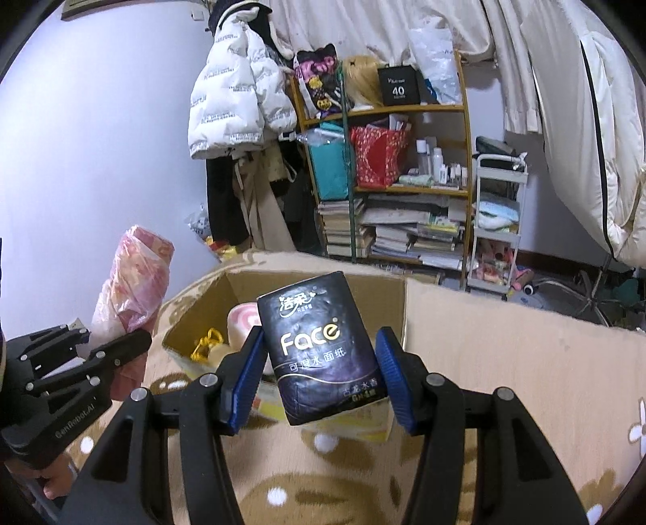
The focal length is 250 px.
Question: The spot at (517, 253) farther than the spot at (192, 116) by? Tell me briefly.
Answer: That's about 8.9 inches.

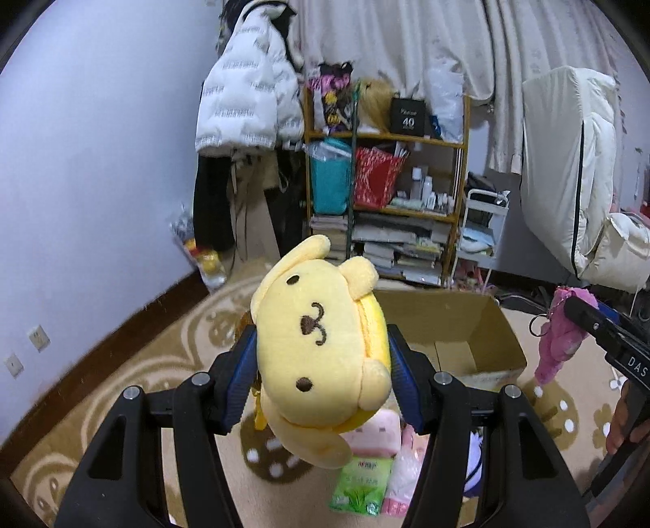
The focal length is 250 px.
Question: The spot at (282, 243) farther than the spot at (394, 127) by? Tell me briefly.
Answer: That's about 14.6 inches.

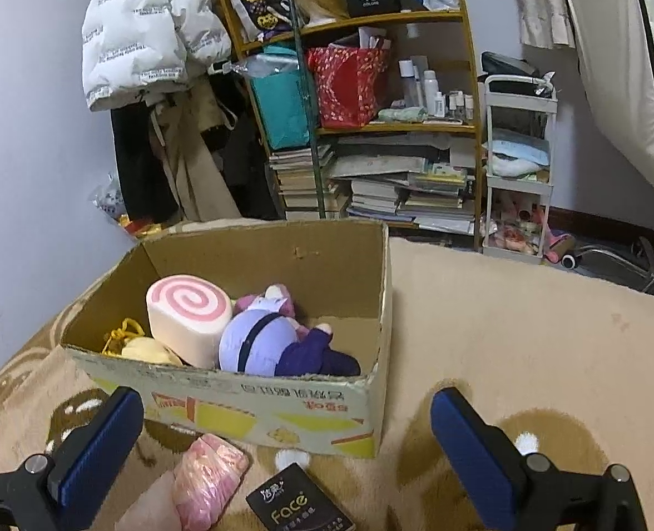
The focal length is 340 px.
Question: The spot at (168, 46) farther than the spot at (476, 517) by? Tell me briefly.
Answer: That's about 20.9 inches.

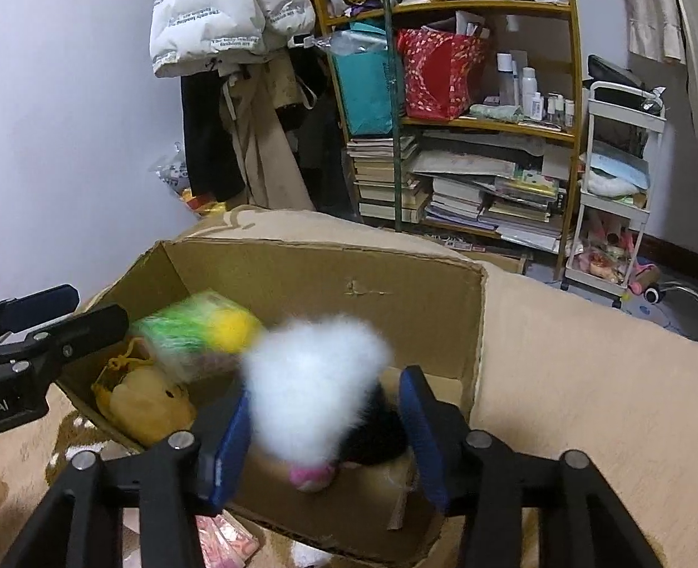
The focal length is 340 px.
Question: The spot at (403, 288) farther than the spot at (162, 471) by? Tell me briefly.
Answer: That's about 5.4 inches.

